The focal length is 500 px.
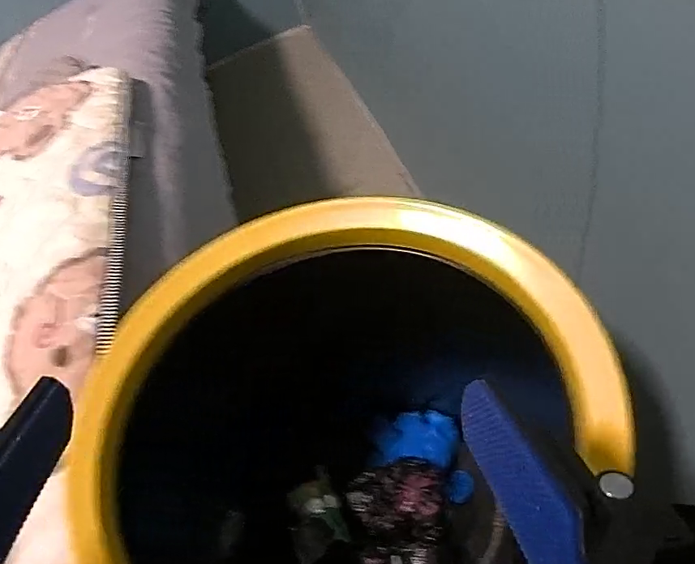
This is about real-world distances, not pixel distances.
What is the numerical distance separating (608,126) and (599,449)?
0.637 ft

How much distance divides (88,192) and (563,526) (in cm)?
47.1

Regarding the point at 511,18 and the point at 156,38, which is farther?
the point at 156,38

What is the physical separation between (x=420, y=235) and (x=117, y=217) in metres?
0.290

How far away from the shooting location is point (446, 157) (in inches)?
27.35

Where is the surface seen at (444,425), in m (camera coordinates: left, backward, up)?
(-0.088, -0.424, -0.127)

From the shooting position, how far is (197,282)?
27.9cm

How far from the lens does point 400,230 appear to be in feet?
0.868

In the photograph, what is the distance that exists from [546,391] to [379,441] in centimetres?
23.2

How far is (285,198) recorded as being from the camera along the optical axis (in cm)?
111.2

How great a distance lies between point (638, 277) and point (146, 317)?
318 mm

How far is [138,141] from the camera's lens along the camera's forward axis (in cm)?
52.4

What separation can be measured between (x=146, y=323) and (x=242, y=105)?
4.145 feet

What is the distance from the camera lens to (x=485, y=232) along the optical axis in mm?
244

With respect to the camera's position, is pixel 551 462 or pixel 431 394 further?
pixel 431 394

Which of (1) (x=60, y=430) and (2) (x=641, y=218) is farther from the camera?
(2) (x=641, y=218)

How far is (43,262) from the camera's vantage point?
37.6 centimetres

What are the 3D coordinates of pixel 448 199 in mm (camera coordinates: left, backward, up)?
(-165, -784, 129)

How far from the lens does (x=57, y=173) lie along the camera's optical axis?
0.458m

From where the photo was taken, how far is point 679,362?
275 millimetres

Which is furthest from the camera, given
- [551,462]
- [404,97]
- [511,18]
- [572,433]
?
[404,97]

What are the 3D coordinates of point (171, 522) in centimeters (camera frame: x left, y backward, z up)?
(10.0, -26.3, -14.8)

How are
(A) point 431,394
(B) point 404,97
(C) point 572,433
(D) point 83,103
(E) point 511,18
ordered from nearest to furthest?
(C) point 572,433 → (E) point 511,18 → (A) point 431,394 → (D) point 83,103 → (B) point 404,97
